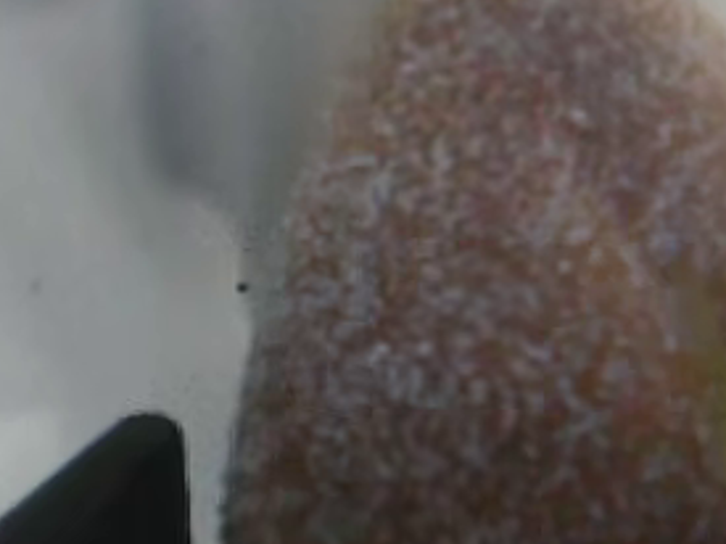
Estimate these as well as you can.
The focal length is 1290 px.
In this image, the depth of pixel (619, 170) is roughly 10.4 cm.
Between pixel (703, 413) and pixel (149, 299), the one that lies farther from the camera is pixel (149, 299).
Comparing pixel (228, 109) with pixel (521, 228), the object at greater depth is pixel (228, 109).
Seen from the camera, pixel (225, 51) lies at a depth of 13.7 cm.
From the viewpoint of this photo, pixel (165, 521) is 11.6 cm away.
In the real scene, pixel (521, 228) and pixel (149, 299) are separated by 5.6 cm, point to point.
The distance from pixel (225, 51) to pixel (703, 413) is 6.5 cm.
